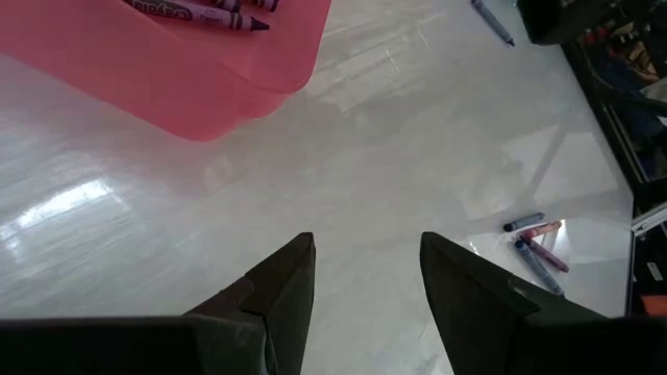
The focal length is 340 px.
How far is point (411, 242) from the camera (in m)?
0.238
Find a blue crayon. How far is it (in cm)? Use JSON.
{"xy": [538, 269], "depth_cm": 36.1}
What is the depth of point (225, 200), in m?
0.160
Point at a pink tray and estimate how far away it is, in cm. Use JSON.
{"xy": [198, 77], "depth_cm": 11.5}
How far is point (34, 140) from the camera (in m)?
0.126
